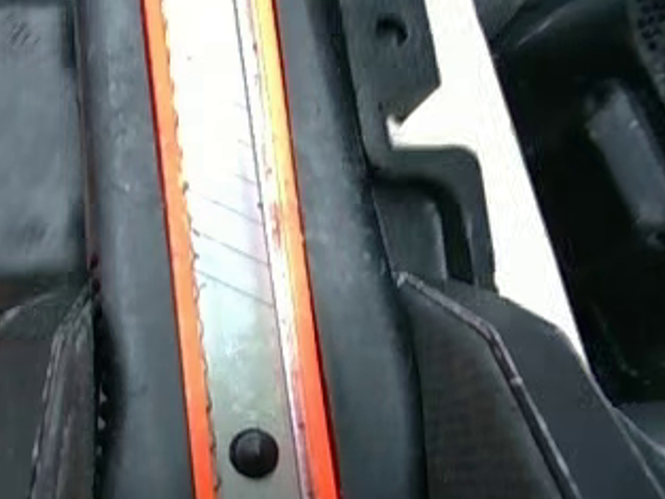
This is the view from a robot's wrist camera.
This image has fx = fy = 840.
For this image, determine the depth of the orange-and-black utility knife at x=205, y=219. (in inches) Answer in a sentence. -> The orange-and-black utility knife at x=205, y=219 lies at roughly 3.7 in from the camera.
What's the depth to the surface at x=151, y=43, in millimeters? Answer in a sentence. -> The surface at x=151, y=43 is at a depth of 99 mm.
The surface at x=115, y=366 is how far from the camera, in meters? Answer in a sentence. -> The surface at x=115, y=366 appears at a camera distance of 0.086 m.
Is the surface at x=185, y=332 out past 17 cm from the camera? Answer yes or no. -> no
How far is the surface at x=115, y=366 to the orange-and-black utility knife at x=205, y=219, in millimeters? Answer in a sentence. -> The 3D distance between the surface at x=115, y=366 and the orange-and-black utility knife at x=205, y=219 comes to 19 mm.
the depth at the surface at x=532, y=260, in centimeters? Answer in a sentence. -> The distance from the camera to the surface at x=532, y=260 is 15.0 cm.
